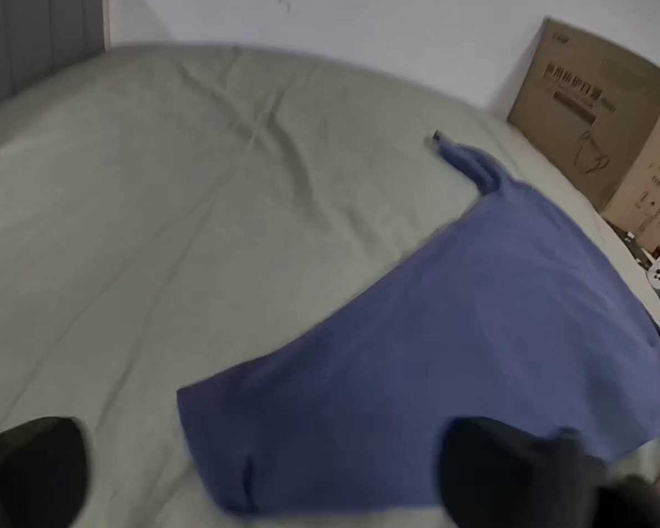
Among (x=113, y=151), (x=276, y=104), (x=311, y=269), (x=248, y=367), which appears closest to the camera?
(x=248, y=367)

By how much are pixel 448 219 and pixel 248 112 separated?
293 millimetres

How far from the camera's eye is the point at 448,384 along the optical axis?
0.574 feet

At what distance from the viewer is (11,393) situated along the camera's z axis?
9.8 cm

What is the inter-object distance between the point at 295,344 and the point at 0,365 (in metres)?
0.179

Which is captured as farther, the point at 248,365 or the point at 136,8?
the point at 136,8

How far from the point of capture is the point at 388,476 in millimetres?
137

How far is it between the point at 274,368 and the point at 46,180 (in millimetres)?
280

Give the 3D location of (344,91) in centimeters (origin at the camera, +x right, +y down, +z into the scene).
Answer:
(4.3, -34.9, 59.0)

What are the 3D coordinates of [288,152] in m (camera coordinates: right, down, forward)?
(-0.043, -0.124, 0.337)

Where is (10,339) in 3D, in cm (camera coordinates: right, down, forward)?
(-18.5, 4.5, 11.5)

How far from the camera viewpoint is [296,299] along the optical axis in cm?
20.3

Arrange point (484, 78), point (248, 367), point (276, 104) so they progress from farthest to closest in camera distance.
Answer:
1. point (484, 78)
2. point (276, 104)
3. point (248, 367)

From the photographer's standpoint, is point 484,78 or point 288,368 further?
point 484,78

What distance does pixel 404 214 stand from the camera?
0.312m

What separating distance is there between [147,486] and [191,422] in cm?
3.9

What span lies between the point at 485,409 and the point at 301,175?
0.256 metres

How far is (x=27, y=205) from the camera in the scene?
0.606ft

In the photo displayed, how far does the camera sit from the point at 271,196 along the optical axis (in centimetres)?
27.2

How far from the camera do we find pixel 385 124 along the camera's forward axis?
19.65 inches

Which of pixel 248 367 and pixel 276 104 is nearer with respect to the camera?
pixel 248 367

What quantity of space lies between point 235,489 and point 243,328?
0.297 feet

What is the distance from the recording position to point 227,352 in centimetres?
16.3
